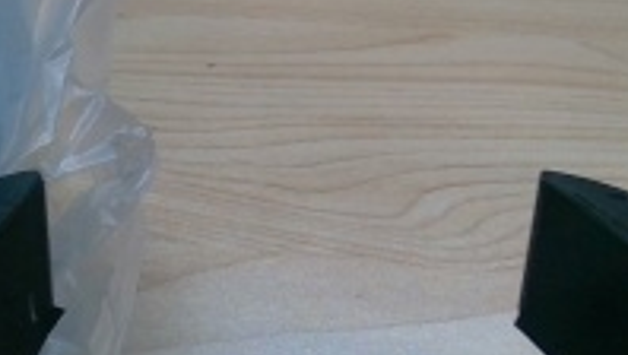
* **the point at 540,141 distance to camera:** 20.9cm
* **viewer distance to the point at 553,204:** 9.7cm
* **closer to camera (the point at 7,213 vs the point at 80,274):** the point at 7,213
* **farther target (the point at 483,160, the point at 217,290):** the point at 483,160
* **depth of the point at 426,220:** 18.6cm
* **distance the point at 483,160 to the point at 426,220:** 2.9cm
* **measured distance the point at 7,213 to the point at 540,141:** 16.4cm
